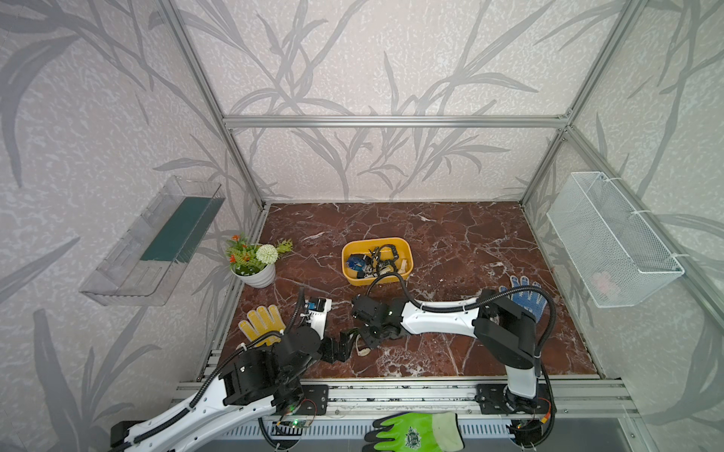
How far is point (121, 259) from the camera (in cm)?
60.9
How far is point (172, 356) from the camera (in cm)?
75.4
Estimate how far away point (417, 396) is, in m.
0.766
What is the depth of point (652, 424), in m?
0.700
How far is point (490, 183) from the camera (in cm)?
121.4
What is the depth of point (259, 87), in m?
0.891
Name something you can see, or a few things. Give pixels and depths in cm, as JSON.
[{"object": "blue translucent watch", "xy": [357, 262], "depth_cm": 97.4}, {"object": "aluminium frame post", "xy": [180, 31], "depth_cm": 74.7}, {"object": "horizontal aluminium frame bar", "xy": [230, 121], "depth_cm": 94.7}, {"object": "white wire mesh basket", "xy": [609, 260], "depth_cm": 79.9}, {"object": "green work glove", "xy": [392, 432], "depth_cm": 69.2}, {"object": "potted artificial flower plant", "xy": [255, 266], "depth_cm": 90.1}]
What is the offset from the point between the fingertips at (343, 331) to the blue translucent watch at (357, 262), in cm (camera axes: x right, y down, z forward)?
1.6, -15.1, 24.5
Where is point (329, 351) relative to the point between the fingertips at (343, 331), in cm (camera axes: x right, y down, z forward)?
-1.8, 0.6, -10.4
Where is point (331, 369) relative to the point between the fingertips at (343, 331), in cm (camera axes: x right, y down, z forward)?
-4.6, 13.9, 7.6
